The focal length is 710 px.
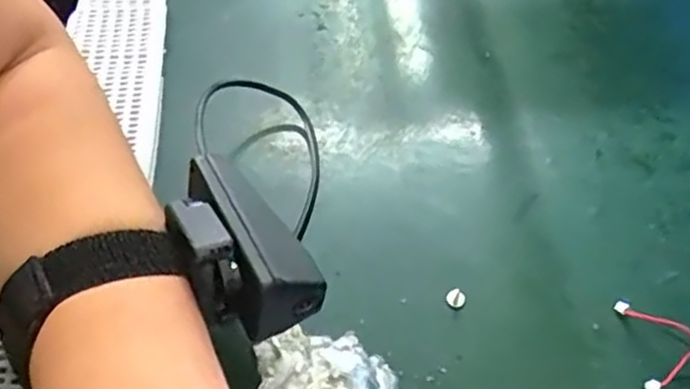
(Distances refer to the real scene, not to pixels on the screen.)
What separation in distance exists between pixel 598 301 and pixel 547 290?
0.02 meters

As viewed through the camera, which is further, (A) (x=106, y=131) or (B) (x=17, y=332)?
(A) (x=106, y=131)

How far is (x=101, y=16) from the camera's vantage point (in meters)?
0.43

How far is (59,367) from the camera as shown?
0.698ft

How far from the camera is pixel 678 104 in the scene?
0.39 metres

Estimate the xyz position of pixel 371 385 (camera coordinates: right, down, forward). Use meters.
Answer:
(0.011, 0.076, 0.283)

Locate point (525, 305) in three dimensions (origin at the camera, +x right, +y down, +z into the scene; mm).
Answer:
(83, 51, 323)

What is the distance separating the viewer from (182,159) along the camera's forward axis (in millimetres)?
377

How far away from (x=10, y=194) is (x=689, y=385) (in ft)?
0.88

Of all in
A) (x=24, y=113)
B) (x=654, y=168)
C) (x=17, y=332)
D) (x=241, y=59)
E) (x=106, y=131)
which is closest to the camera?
(x=17, y=332)

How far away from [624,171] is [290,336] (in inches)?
7.56

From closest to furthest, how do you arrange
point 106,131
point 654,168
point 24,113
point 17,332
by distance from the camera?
point 17,332 → point 24,113 → point 106,131 → point 654,168

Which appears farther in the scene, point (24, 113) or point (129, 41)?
point (129, 41)

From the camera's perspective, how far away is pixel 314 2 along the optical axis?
454 mm

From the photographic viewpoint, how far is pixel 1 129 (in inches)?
10.07

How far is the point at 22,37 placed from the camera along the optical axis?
28.1cm

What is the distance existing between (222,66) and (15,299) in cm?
19.6

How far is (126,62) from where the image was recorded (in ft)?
1.33

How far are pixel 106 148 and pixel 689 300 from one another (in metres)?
0.26

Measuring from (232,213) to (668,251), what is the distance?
7.96 inches

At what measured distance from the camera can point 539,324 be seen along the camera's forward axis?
12.17 inches

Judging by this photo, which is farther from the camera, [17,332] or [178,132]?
[178,132]

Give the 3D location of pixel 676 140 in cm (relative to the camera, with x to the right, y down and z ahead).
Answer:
(17.0, -2.8, 36.2)
